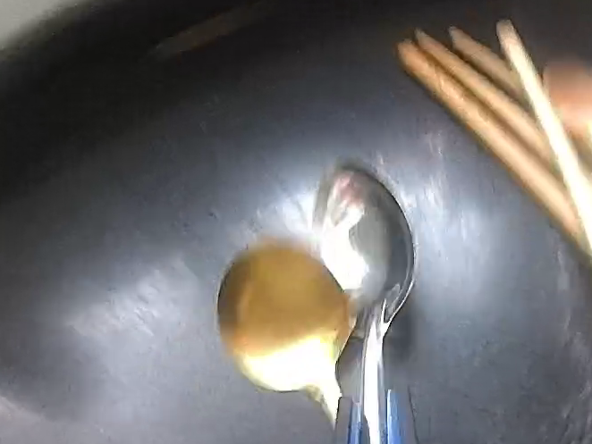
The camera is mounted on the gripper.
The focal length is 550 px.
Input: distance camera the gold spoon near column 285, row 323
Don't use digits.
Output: one hundred forty-one millimetres
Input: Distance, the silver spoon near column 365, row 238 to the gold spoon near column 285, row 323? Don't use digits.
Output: thirty-one millimetres
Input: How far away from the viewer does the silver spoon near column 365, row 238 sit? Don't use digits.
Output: one hundred forty-eight millimetres
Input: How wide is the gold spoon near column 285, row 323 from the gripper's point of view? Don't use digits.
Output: thirty-six millimetres
